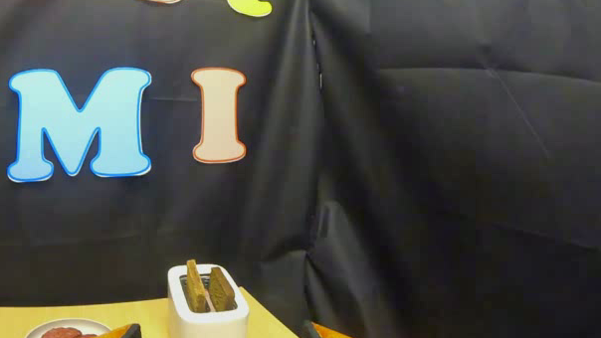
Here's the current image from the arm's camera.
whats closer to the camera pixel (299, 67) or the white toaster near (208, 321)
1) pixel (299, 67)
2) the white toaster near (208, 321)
2
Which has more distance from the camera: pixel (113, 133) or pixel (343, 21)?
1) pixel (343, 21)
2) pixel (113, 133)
1
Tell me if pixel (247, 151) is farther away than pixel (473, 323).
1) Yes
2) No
1
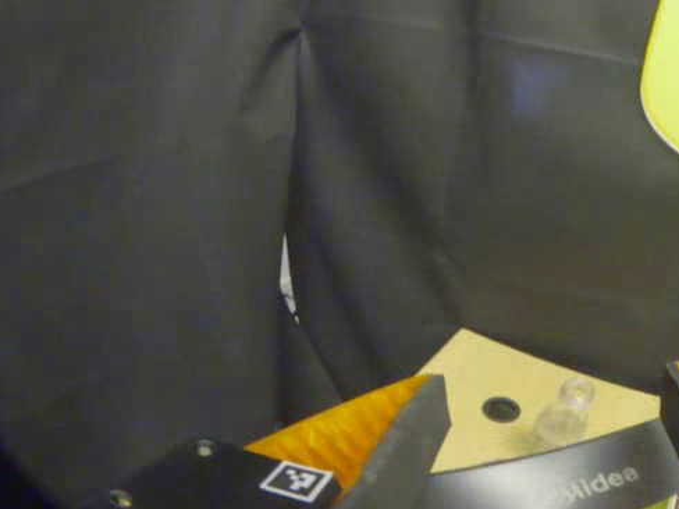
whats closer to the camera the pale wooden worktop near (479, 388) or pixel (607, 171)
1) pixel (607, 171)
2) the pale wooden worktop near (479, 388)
1
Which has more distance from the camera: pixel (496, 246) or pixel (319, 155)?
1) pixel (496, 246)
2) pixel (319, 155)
2
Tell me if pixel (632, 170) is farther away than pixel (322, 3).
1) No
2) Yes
1
